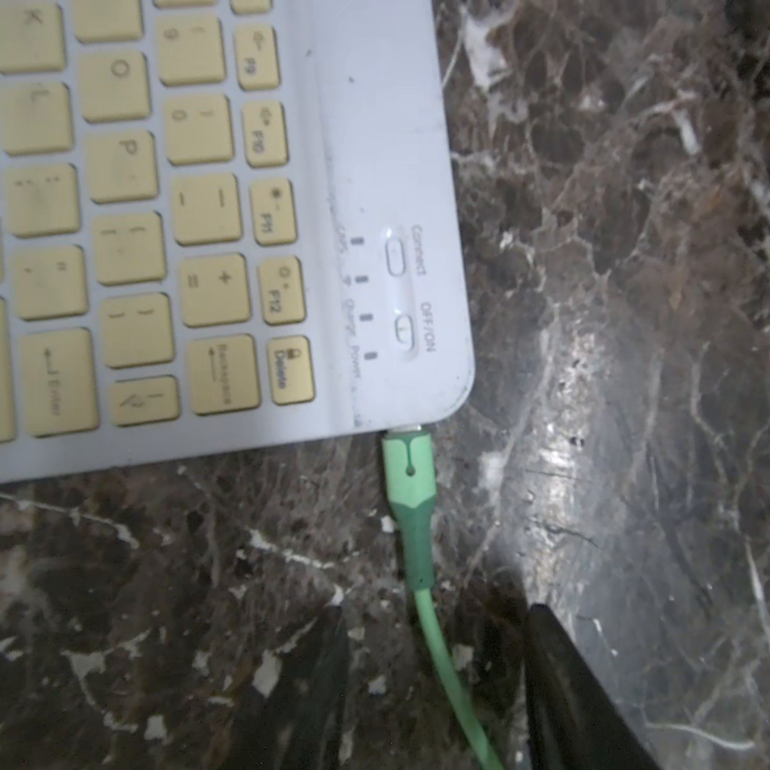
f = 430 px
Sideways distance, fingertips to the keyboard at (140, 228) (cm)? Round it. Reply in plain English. 6cm left, roughly.
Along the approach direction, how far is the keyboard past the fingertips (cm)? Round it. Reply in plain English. Approximately 4cm.
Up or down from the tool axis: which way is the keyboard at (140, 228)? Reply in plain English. It's up.
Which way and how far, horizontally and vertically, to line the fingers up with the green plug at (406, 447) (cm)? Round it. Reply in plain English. 1cm left and 3cm up, roughly.
